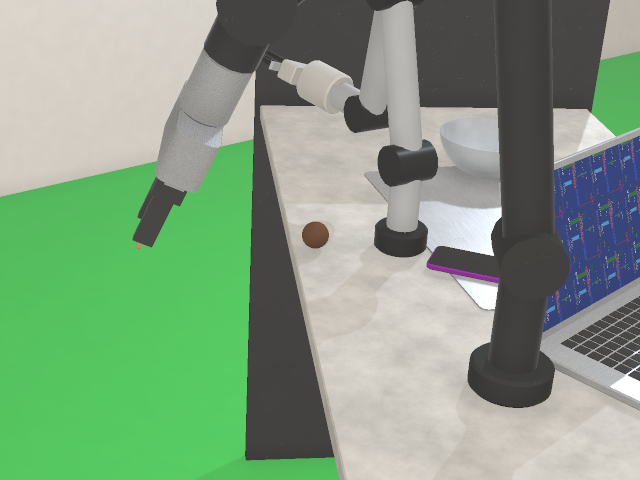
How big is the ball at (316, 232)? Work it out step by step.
Real span ≈ 3.8 cm
Endpoints: (306, 244), (324, 225)
Span in pixels = sqrt((324 - 306)^2 + (244 - 225)^2) = 26 px
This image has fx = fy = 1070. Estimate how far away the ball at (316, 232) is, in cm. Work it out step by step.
Distance = focal length * real span / span in pixels = 1070 * 3.8 / 26 = 156.4 cm
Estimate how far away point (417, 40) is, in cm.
214.0
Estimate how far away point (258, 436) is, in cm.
251.0
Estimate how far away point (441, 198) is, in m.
1.763
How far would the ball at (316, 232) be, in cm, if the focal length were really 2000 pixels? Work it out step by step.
Distance = focal length * real span / span in pixels = 2000 * 3.8 / 26 = 292.3 cm
